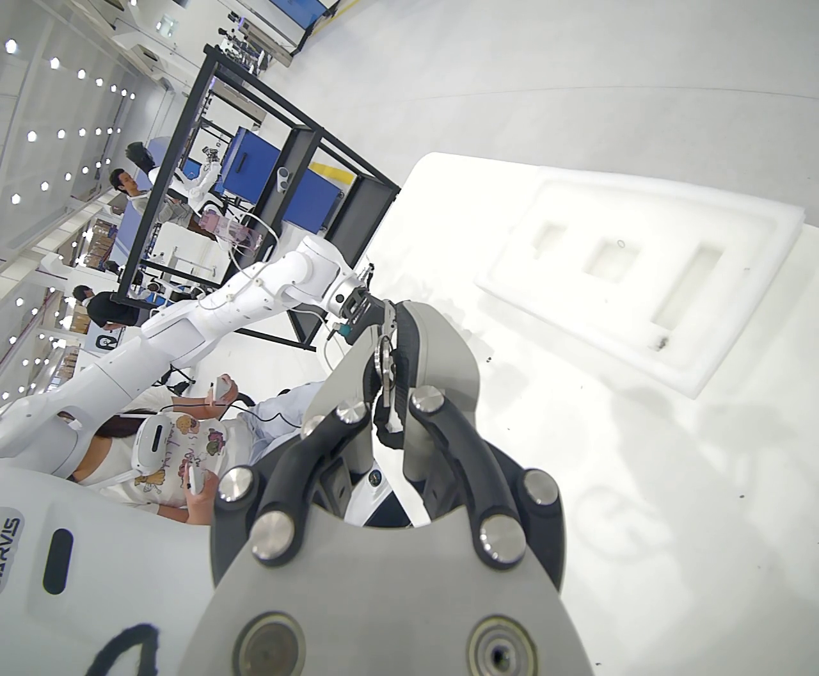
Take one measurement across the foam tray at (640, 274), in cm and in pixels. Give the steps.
Physical size: about 20.3 cm
Edges: (592, 344), (676, 183)
Size in the image = sqrt((676 - 592)^2 + (344 - 183)^2) = 182 px
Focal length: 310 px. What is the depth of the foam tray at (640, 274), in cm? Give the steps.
Depth = focal length * physical size / size in the image = 310 * 20.3 / 182 = 34.6 cm
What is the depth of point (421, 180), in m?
0.71
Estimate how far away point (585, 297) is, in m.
0.37
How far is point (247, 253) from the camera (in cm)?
112.0
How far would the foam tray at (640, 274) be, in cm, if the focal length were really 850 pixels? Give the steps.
Depth = focal length * physical size / size in the image = 850 * 20.3 / 182 = 94.8 cm
